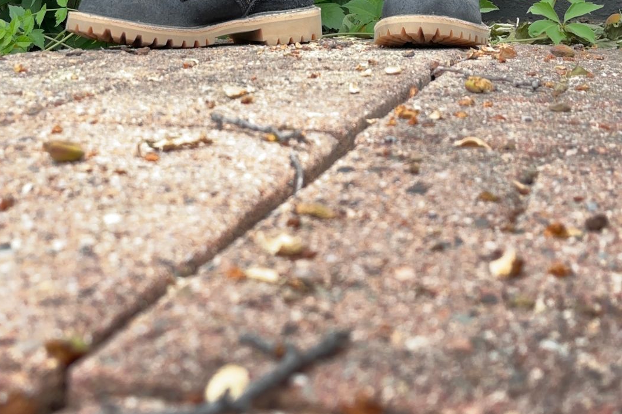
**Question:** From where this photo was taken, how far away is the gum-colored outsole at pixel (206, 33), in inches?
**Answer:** 62.5

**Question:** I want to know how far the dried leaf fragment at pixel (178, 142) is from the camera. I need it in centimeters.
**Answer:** 112.5

